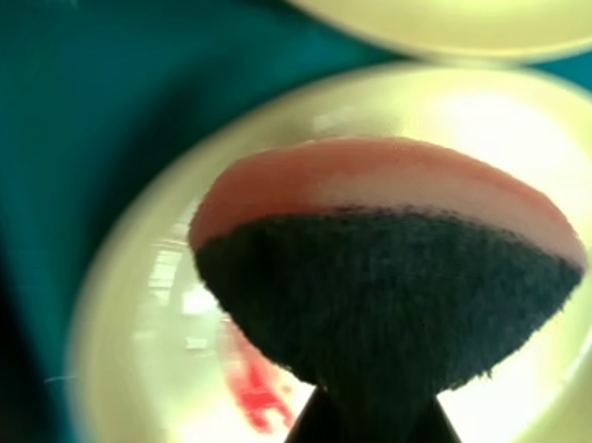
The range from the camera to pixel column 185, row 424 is 18.6 centimeters.
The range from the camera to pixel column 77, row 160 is 14.3 centimeters.
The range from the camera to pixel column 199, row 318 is 16.9 centimeters.
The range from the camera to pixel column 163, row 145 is 14.4 centimeters.
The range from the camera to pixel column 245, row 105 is 14.1 centimeters.
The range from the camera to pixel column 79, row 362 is 16.8 centimeters.
